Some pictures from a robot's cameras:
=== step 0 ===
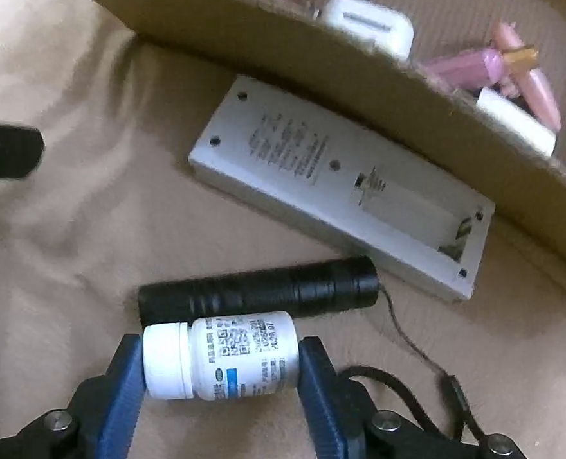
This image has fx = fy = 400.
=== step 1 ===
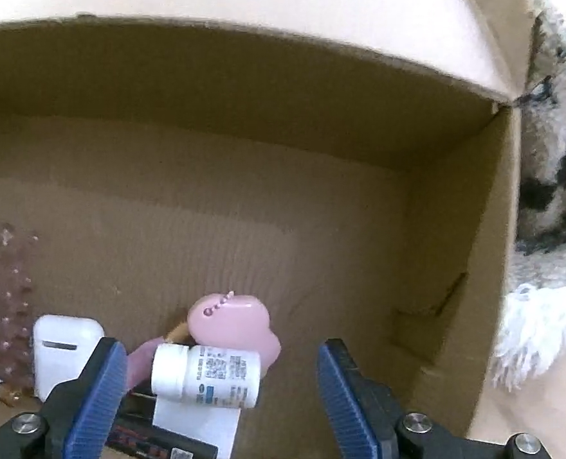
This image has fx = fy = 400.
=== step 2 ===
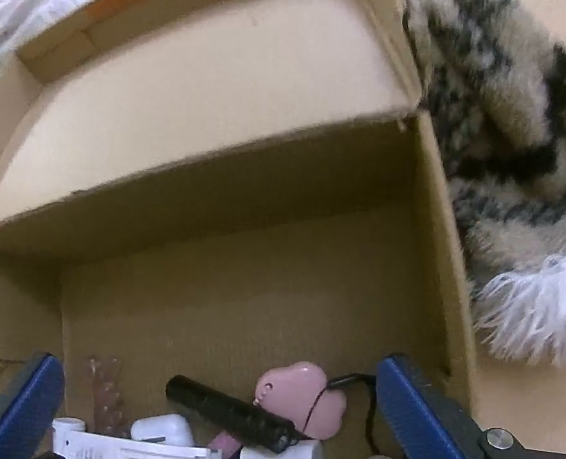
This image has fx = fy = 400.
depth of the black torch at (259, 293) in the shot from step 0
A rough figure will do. The distance between the lens and the black torch at (259, 293) in the shot from step 0 is 0.13 m.
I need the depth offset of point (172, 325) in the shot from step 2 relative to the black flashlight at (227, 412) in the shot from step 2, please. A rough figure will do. The front-to-back separation from the black flashlight at (227, 412) in the shot from step 2 back to point (172, 325) in the shot from step 2 is 0.05 m.
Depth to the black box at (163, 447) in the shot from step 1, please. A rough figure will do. Relative to the camera, the black box at (163, 447) in the shot from step 1 sits at a depth of 0.16 m.
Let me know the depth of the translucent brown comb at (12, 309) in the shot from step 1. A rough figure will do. Looking through the camera, the translucent brown comb at (12, 309) in the shot from step 1 is about 0.19 m away.
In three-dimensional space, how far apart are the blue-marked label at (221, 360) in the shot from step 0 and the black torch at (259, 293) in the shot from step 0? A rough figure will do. Measured in 3D, the distance from the blue-marked label at (221, 360) in the shot from step 0 to the black torch at (259, 293) in the shot from step 0 is 0.03 m.
